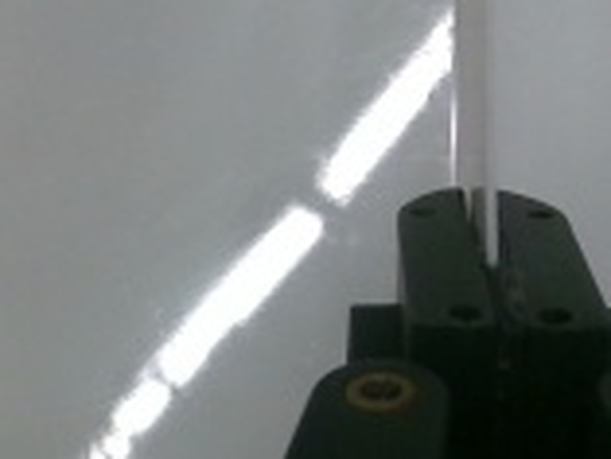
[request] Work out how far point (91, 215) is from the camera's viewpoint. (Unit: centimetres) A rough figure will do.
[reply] 16
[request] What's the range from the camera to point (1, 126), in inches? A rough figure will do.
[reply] 6
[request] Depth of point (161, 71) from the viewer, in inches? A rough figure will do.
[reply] 6
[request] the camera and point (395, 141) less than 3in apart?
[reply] No.
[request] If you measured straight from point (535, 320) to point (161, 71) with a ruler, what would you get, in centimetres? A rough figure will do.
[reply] 10
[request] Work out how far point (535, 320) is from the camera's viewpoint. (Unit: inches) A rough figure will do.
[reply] 3
